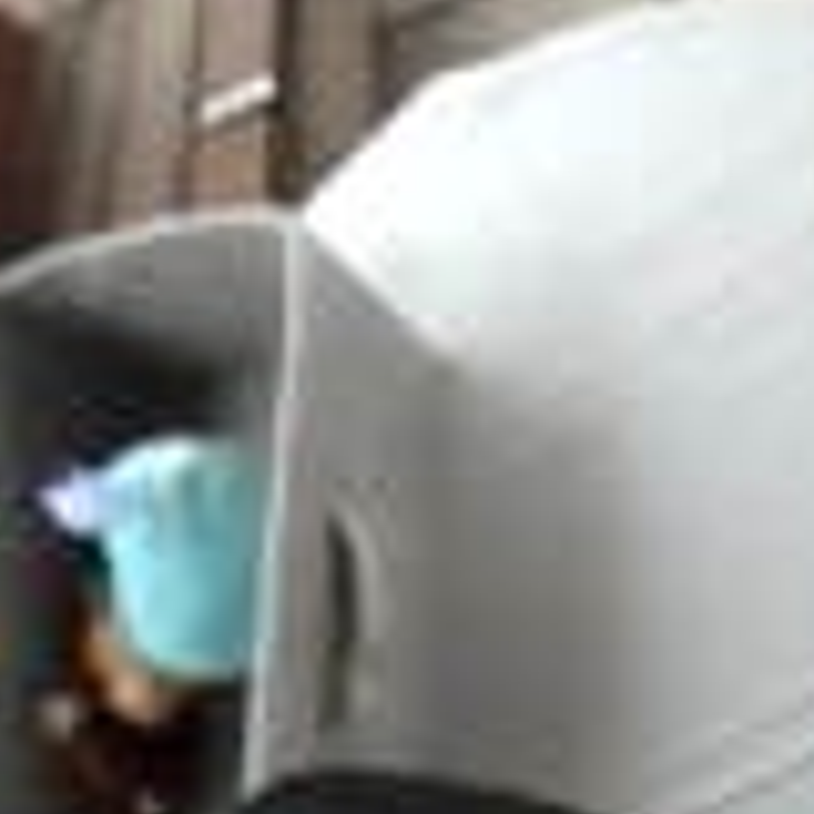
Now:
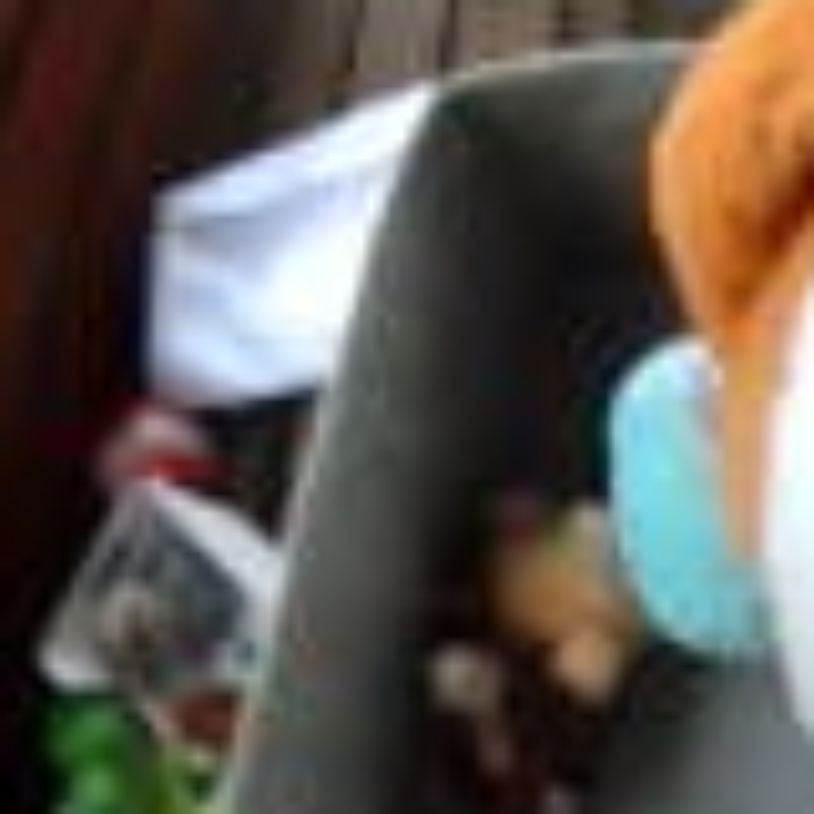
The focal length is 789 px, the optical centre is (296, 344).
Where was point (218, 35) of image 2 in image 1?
[0, 190]
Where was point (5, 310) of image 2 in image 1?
out of view
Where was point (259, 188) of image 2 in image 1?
hidden
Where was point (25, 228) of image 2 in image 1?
out of view
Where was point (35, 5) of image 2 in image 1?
out of view
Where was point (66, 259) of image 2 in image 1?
out of view
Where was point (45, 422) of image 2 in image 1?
out of view
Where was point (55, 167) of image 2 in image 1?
out of view
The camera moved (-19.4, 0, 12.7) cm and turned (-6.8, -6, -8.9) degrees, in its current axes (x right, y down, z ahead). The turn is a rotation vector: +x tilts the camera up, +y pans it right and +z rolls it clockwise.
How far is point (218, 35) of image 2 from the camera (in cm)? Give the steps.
Match in image 1: (0, 190)
Lens distortion: too large to triangulate
Depth ≈ 124.8 cm
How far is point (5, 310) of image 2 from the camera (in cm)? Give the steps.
Match in image 1: out of view, so can't triangulate
Depth ≈ 97.6 cm
